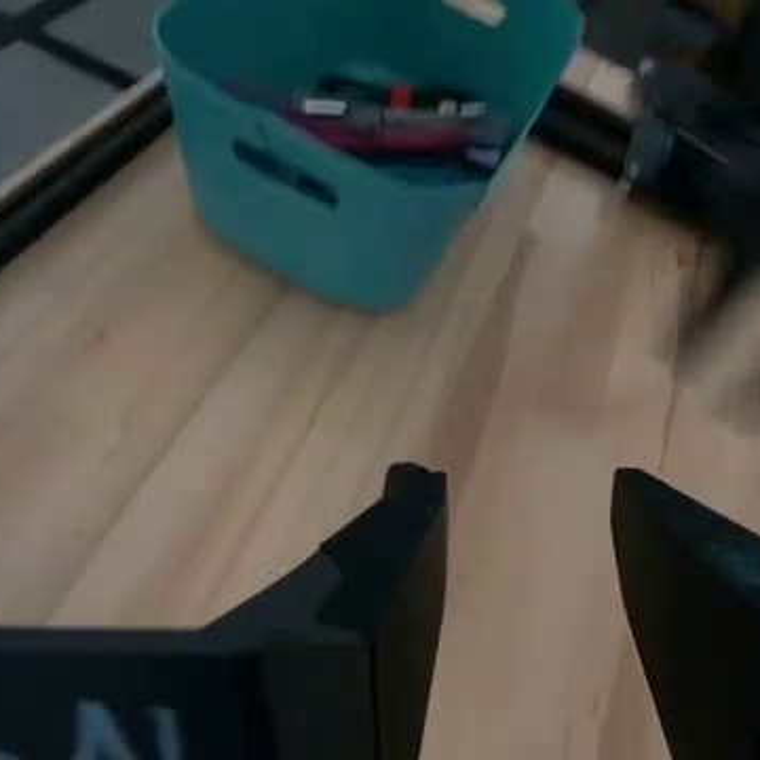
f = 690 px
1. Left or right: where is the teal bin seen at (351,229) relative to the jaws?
left
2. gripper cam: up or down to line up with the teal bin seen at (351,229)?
up
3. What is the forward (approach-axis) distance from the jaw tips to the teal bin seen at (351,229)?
10.5in
